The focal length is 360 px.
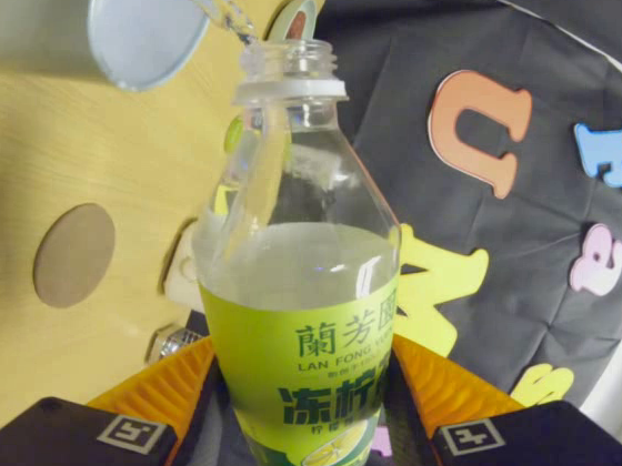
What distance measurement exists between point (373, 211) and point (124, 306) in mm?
487

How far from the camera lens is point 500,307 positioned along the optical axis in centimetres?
80.5

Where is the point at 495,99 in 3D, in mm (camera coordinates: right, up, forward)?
(462, 366, 739)

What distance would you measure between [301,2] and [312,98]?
58.7 cm

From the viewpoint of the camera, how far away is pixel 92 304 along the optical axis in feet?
1.193

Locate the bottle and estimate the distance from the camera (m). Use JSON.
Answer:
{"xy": [301, 276], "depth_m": 0.089}

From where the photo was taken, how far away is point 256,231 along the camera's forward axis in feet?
0.300

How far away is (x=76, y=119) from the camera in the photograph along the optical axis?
0.696 ft

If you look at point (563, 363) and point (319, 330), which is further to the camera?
point (563, 363)

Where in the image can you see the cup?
[90, 4]

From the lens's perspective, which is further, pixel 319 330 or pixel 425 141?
pixel 425 141

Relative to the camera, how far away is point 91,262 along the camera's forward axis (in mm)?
326

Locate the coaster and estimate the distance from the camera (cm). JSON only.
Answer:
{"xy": [74, 255], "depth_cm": 28.7}

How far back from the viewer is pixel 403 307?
794mm

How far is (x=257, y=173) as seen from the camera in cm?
9.3

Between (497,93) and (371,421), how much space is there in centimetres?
89.3

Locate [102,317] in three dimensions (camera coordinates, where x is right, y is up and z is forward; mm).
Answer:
(-272, -137, 402)

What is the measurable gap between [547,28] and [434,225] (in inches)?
30.88

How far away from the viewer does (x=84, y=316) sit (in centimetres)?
35.1

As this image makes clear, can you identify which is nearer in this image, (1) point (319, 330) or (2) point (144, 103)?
(1) point (319, 330)
